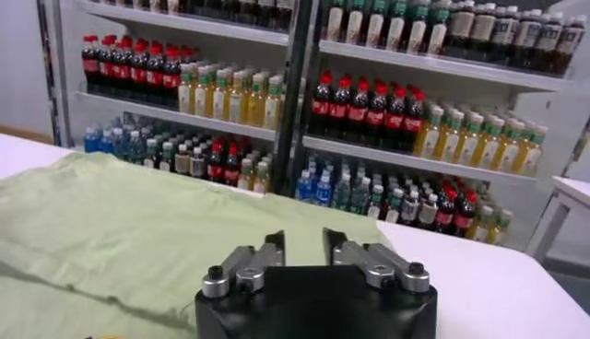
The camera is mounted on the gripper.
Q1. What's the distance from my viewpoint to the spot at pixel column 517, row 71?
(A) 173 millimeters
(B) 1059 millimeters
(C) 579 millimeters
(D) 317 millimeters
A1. (B) 1059 millimeters

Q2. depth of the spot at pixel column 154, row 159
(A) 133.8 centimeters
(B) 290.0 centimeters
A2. (A) 133.8 centimeters

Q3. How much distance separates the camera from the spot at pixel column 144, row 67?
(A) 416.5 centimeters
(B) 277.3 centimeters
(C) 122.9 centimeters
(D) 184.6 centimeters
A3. (C) 122.9 centimeters

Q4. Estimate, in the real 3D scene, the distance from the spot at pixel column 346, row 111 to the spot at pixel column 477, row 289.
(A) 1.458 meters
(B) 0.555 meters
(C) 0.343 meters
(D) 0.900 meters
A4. (D) 0.900 meters

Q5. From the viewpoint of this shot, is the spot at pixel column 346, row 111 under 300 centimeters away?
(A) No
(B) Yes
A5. (B) Yes

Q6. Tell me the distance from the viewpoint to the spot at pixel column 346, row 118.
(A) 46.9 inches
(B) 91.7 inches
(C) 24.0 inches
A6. (A) 46.9 inches

